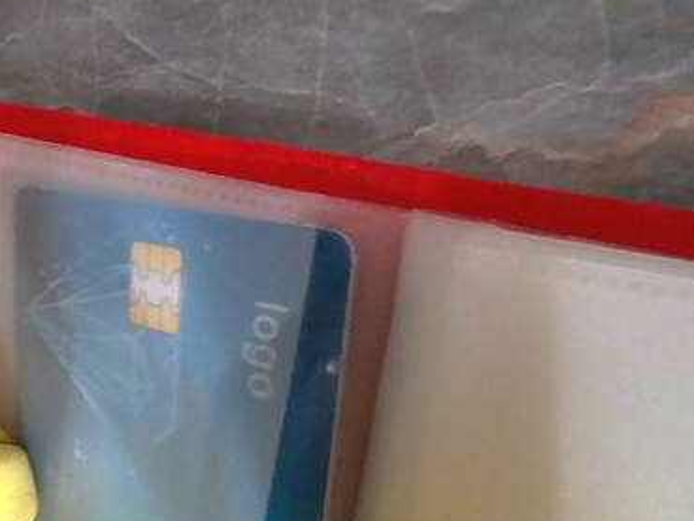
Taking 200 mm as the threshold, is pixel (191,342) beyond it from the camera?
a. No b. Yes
a

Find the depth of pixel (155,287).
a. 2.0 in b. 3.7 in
b

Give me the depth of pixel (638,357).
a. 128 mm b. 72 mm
b

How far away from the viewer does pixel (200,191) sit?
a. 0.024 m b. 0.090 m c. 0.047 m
b

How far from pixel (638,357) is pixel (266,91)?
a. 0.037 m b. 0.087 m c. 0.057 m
c

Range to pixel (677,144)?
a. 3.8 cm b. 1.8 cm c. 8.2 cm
c

